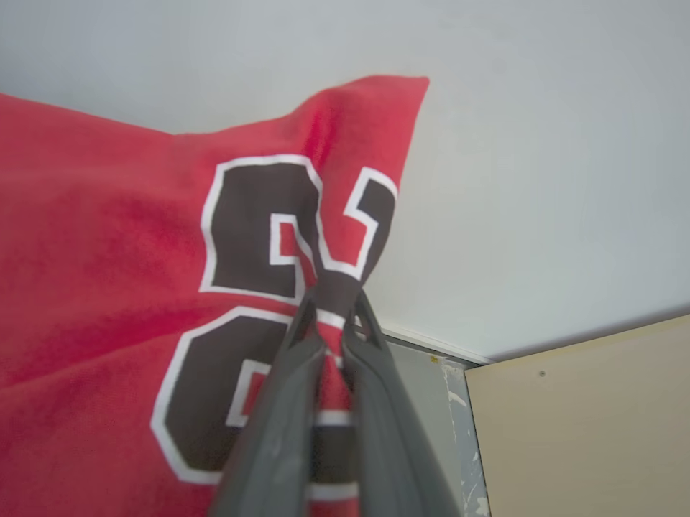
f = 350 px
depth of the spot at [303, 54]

28.1cm

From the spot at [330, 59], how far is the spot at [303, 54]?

2.2cm

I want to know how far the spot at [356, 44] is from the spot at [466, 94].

9.6cm

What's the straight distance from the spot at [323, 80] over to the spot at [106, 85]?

17.6cm

